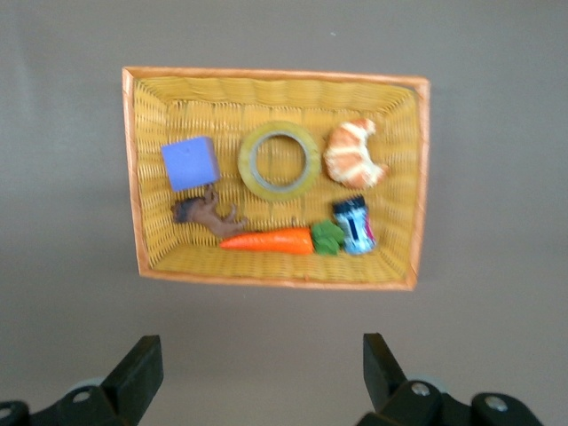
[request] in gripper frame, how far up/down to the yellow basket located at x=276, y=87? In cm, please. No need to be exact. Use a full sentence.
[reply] The TCP, moving up or down in the gripper's frame to center on the yellow basket located at x=276, y=87, needs to go 19 cm up.
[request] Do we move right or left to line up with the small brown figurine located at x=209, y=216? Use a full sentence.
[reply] Aligning the TCP with the small brown figurine located at x=209, y=216 requires a shift to the left.
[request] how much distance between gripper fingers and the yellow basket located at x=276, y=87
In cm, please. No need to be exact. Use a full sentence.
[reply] From the fingertips, the distance to the yellow basket located at x=276, y=87 comes to 36 cm.
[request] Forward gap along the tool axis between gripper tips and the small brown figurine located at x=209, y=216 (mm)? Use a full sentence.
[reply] For the fingertips to be even with the small brown figurine located at x=209, y=216, the arm must advance 336 mm.
